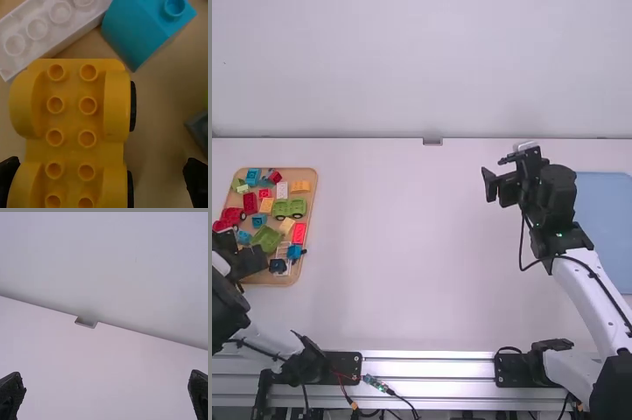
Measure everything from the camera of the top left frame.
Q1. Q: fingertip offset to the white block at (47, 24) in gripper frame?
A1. left by 32 millimeters / up by 72 millimeters / forward by 40 millimeters

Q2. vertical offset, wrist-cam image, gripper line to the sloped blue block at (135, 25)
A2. up by 72 millimeters

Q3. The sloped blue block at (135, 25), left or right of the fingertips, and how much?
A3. right by 16 millimeters

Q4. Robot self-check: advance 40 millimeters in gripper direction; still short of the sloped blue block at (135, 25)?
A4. no

